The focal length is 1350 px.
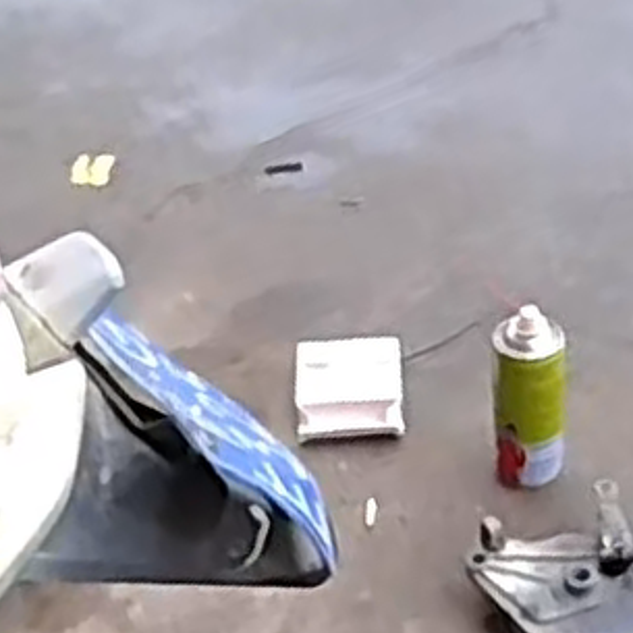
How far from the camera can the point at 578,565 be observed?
110.2cm

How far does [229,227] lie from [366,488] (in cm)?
50.3

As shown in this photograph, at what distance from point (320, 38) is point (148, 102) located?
0.932 ft

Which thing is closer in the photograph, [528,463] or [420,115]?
[528,463]

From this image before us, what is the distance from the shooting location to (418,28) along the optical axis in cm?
199.3

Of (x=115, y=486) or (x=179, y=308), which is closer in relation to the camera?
(x=115, y=486)

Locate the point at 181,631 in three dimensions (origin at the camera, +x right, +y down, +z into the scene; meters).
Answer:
(-0.115, 0.269, 1.152)

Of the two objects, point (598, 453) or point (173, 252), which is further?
point (173, 252)

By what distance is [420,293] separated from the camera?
151.9 centimetres

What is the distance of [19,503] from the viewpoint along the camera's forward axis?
1.843ft

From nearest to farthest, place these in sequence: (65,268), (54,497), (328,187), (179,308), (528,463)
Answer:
1. (54,497)
2. (65,268)
3. (528,463)
4. (179,308)
5. (328,187)

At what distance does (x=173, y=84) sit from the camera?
1.935 metres

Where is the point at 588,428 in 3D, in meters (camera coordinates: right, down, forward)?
(0.262, 0.108, 1.289)

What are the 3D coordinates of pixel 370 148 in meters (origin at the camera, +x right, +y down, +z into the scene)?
(0.071, -0.221, 1.784)

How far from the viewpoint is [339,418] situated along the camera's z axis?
1329mm

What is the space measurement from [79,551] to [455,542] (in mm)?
644

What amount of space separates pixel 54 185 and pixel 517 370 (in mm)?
761

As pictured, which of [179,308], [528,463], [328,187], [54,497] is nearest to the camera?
[54,497]

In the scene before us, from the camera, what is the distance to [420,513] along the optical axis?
1240mm

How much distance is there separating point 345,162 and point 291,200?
10.1cm

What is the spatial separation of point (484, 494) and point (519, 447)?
2.64 inches

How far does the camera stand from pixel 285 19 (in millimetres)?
2060

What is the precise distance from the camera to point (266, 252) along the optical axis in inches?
63.97
